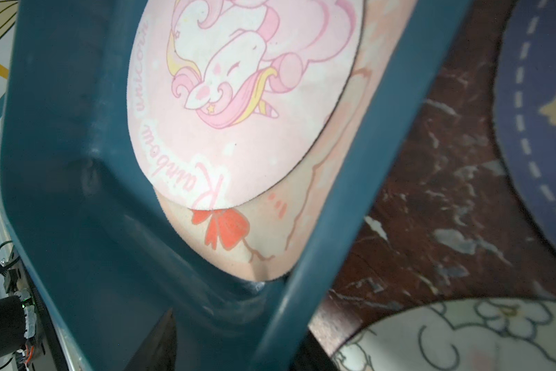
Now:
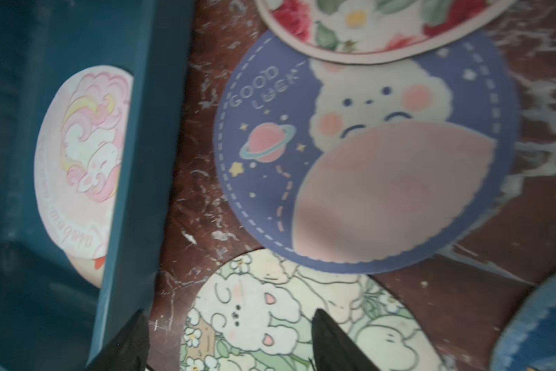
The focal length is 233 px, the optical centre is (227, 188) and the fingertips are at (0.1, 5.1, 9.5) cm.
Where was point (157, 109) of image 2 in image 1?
out of view
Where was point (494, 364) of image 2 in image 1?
out of view
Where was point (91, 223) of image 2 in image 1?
[198, 158]
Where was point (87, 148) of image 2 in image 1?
[209, 41]
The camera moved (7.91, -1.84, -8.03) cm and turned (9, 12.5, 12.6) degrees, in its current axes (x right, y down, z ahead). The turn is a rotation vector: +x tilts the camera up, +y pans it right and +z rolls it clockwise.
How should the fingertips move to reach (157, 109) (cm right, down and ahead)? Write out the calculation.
Same point in image 1: out of view, so can't triangulate
Depth by eye ≈ 15.2 cm
Right of the camera ≈ -4.6 cm
Down from the camera ≈ -4.8 cm
Offset = (right, down, depth) − fingertips = (-4.6, -4.8, 15.2) − (0.1, 5.1, 9.5) = (-4.7, -9.9, 5.7) cm
If I closed now, would that point be between the fingertips? no
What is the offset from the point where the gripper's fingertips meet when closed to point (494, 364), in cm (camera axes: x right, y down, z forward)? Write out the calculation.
Same point in image 1: out of view, so can't triangulate
Depth by eye ≈ 12.4 cm
Right of the camera ≈ 14.2 cm
Down from the camera ≈ 8.7 cm
Offset = (right, down, depth) − fingertips = (14.2, 8.7, 12.4) − (0.1, 5.1, 9.5) = (14.1, 3.6, 2.9) cm
If I closed now, would that point be between the fingertips? no
